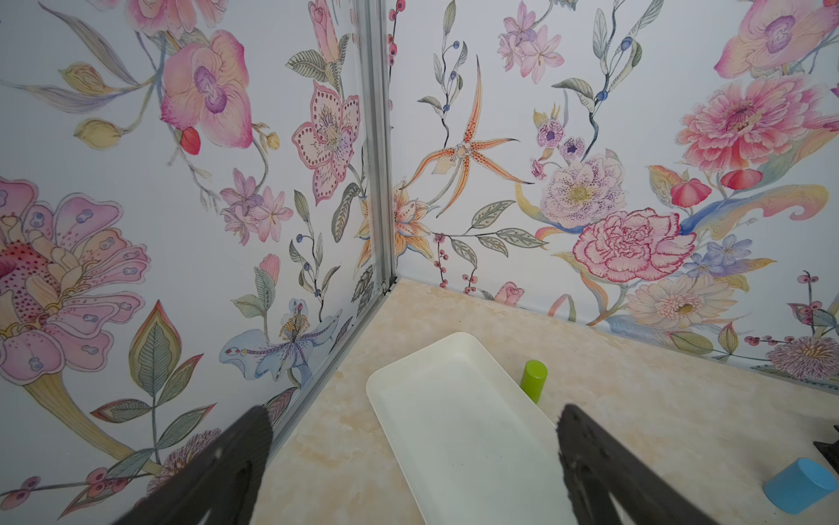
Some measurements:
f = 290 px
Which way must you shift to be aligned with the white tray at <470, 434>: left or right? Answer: Right
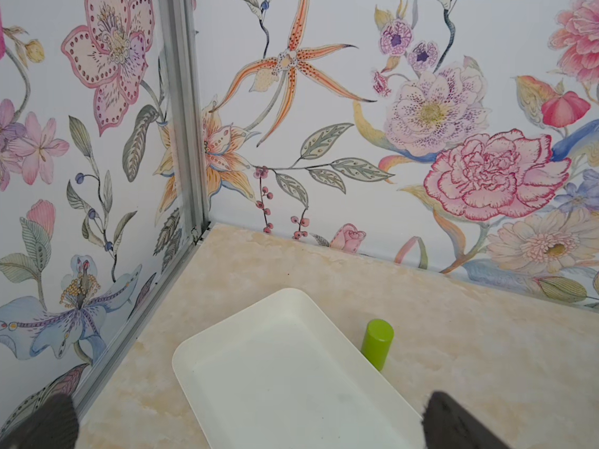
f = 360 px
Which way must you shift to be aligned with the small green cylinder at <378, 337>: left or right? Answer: Right
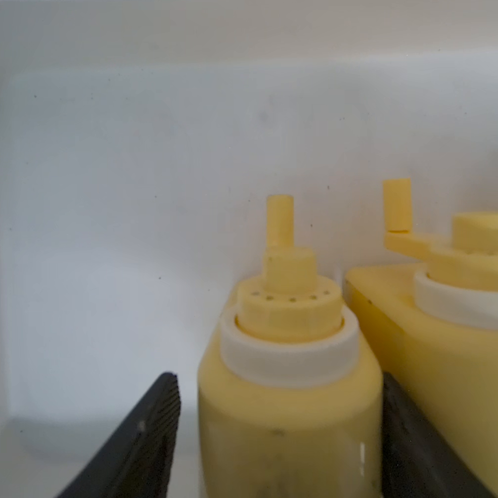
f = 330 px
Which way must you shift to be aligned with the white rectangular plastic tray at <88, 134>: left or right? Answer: Left
